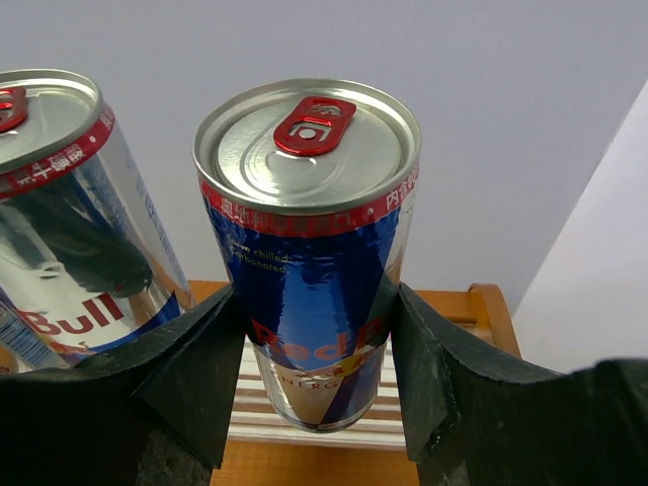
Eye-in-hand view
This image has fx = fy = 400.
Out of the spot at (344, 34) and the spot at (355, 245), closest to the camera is the spot at (355, 245).
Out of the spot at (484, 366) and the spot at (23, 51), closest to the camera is the spot at (484, 366).
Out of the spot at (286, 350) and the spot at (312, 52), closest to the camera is the spot at (286, 350).
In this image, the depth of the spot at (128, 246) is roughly 12 cm.
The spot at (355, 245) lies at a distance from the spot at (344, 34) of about 23 cm.
